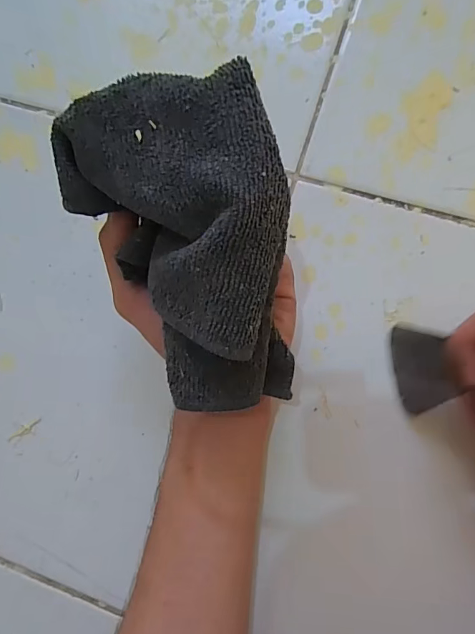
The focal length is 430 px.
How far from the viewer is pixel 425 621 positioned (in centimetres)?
25.4

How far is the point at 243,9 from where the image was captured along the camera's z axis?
296 mm

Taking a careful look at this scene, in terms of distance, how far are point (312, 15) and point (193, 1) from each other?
0.281 ft

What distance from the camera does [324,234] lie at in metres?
0.276

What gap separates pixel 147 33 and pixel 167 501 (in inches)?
12.41

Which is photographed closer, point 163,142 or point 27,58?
point 163,142

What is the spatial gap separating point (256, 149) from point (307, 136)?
146 millimetres

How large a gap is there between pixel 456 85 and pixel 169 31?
20.0cm

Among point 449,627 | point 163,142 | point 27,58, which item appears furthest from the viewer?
point 27,58

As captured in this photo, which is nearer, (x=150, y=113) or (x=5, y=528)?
(x=150, y=113)

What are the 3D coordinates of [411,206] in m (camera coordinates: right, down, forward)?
(0.111, -0.070, 0.271)

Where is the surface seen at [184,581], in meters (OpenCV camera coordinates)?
(-0.027, 0.136, 0.219)

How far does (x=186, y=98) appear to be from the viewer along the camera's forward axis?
0.158m

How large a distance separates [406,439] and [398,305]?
8.1cm

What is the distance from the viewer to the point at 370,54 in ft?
0.926

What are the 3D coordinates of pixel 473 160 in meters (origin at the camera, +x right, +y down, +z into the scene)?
(0.148, -0.098, 0.267)

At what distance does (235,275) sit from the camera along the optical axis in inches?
6.32

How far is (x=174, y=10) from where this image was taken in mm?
304

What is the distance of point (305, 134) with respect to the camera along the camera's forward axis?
0.284 metres

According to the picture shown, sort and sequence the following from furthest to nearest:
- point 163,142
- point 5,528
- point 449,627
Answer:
1. point 5,528
2. point 449,627
3. point 163,142

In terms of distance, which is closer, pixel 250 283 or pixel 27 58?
pixel 250 283

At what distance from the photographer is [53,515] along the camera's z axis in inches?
11.10

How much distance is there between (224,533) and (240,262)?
15.0cm
